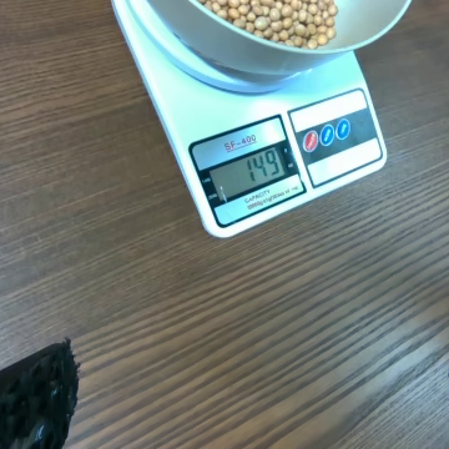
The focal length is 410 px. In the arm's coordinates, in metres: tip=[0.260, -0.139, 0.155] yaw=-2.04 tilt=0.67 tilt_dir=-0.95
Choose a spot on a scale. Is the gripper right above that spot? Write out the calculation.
Scale: at (273, 150)
Going straight down, the gripper lands at: (177, 311)
Offset right in the picture ~ 0.055 m
Offset up in the picture ~ 0.105 m
Picture right, in the arm's axes = (cos(yaw), sin(yaw)) = (cos(-2.04), sin(-2.04)) = (-0.452, -0.892)
Picture up, in the arm's axes = (-sin(yaw), cos(yaw)) = (0.892, -0.452)
Move = offset right * picture right + offset up * picture up = 0.055 * (-0.452, -0.892) + 0.105 * (0.892, -0.452) = (0.069, -0.097) m
Target = tip + move = (0.260, -0.139) + (0.069, -0.097) = (0.329, -0.236) m
Length of the move = sqrt(0.069**2 + (-0.097)**2) = 0.119 m
Lined up (within 0.02 m)? 0.119 >= 0.02, so no
